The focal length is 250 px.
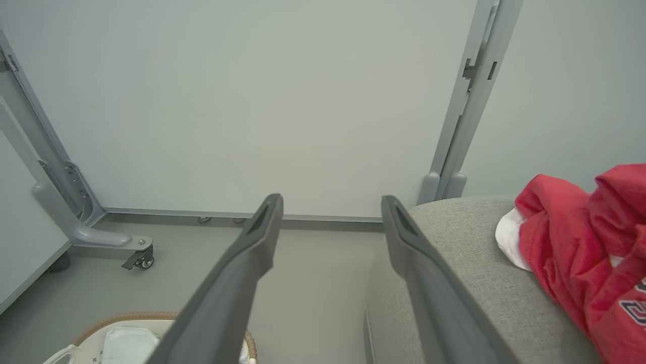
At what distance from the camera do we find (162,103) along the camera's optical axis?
0.55 meters

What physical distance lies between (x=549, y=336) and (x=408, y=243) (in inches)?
8.78

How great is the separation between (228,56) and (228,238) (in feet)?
1.64

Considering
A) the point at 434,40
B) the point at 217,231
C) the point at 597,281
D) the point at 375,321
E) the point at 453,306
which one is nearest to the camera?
the point at 453,306

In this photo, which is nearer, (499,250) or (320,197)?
(499,250)

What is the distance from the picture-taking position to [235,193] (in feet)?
2.23

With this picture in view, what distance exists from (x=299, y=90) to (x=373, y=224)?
0.48m

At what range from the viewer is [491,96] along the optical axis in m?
0.52

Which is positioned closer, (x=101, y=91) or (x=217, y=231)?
(x=101, y=91)

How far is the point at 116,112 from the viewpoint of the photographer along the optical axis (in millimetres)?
558

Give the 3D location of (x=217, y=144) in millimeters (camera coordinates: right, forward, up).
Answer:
(-255, 598, 90)

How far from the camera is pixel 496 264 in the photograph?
0.841 feet

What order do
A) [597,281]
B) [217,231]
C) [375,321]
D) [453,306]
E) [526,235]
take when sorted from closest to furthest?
[453,306]
[597,281]
[526,235]
[375,321]
[217,231]

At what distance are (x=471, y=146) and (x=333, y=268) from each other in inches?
17.97

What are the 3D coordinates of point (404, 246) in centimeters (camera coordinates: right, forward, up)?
(2.6, 8.0, -2.1)

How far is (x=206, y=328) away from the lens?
0.187 ft

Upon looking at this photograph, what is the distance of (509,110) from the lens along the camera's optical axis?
0.53 metres

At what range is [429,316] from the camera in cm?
6.2

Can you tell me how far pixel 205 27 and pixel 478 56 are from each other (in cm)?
53.7

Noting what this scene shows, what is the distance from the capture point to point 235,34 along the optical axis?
466mm

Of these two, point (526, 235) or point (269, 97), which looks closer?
point (526, 235)

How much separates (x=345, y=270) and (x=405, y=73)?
1.610ft

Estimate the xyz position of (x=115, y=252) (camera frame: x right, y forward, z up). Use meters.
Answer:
(-0.582, 0.676, -0.198)
